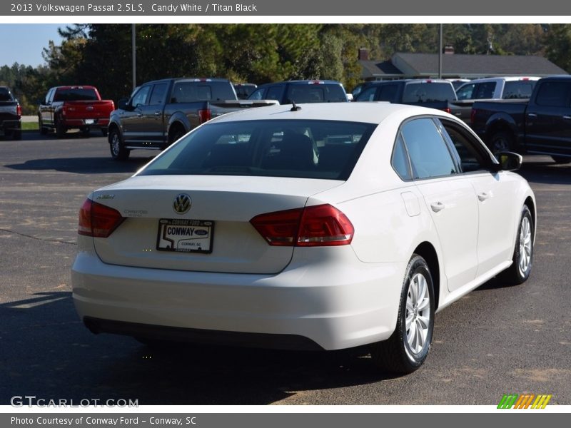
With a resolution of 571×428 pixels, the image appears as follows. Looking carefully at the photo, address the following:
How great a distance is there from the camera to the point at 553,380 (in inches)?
214

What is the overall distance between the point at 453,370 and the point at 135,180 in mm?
2268

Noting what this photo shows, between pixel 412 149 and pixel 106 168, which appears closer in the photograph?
pixel 412 149

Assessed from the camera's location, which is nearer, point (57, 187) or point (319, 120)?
point (319, 120)

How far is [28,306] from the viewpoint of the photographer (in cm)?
749

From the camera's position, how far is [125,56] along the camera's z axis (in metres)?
52.7

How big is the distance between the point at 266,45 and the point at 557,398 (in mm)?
51400

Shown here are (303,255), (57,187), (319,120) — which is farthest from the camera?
(57,187)

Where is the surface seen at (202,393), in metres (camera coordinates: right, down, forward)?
(-0.48, 1.03, 5.27)

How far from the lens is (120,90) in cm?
5328

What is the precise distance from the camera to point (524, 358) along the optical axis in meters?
5.93

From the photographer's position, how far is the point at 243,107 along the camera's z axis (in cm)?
1978

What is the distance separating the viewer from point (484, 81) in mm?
26484

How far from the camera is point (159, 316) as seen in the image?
5055mm

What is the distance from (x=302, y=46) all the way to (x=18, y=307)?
54.9 metres

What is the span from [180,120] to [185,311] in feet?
52.0

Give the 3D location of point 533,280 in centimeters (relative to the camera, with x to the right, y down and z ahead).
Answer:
(229, 62, 852)

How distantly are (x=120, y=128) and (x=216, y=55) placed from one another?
102 feet

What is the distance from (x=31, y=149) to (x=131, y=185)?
24248mm

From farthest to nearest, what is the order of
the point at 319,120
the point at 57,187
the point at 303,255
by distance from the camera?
the point at 57,187
the point at 319,120
the point at 303,255

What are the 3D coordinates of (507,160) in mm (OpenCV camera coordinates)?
(1850, -442, 7668)

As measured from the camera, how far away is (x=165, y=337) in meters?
5.11

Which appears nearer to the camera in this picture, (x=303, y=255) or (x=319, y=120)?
(x=303, y=255)
